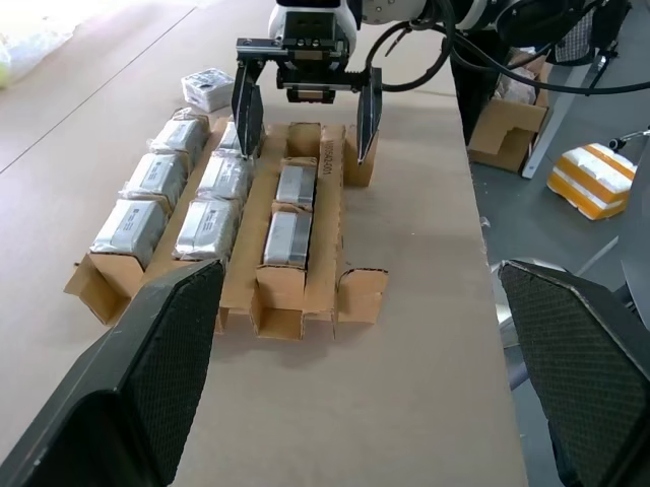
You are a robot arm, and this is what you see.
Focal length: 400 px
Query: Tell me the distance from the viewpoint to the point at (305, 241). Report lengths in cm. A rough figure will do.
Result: about 22 centimeters
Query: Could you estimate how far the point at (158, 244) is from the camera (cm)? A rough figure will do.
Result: about 23 centimeters
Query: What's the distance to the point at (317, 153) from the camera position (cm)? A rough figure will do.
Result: about 31 centimeters
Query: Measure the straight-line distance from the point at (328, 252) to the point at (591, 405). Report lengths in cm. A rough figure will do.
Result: about 17 centimeters
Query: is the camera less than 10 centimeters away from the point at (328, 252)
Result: nope
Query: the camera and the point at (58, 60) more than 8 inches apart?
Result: yep
